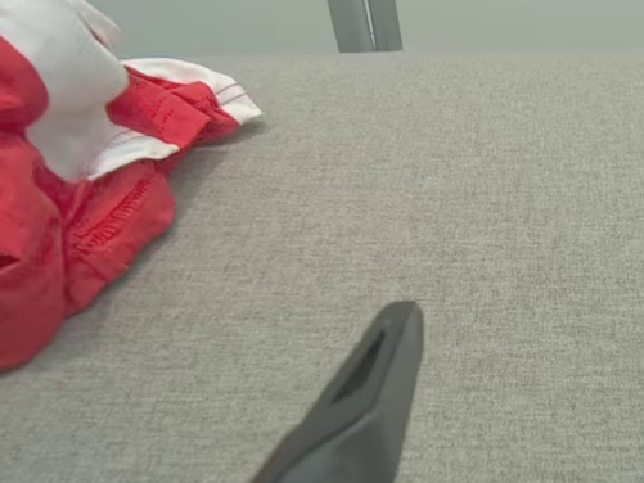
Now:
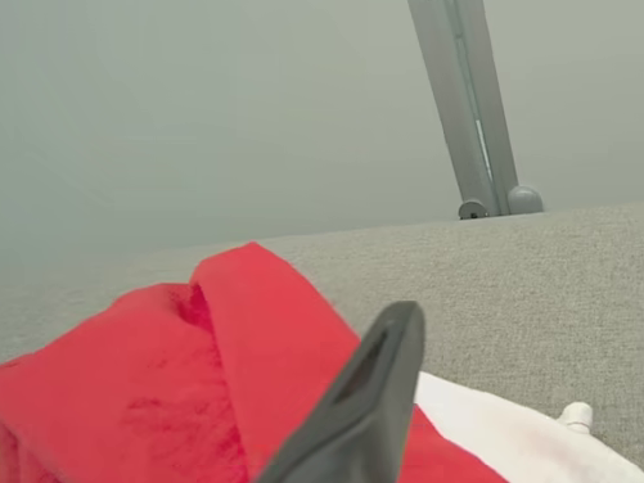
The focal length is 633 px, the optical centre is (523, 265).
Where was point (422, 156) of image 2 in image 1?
[298, 4]
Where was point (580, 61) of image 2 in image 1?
out of view
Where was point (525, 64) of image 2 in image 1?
out of view
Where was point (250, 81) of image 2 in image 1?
out of view
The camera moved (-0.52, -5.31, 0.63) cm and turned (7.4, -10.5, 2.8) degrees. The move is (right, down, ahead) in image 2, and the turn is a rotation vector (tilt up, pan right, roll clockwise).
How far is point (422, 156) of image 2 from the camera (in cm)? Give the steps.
Same point in image 1: (298, 4)
Lens distortion: small
Corrected for the turn = (298, 4) rotated by (-7.4, 10.5, -2.8) degrees = (419, 112)
Parallax in y = 112 - 156 = -44 px
Pixels from centre = 112 - 265 = -153 px
Depth = (focal length × move down - pixels from centre × move ahead) / parallax = (633 × (-5.31) - (-153) × 0.63) / (-44) = (-3361.23 - (-96.39)) / (-44) = -3264.84 / (-44) = 74.2 cm
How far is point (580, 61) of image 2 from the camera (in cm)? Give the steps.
Same point in image 1: out of view, so can't triangulate
Depth by eye ≈ 65.9 cm
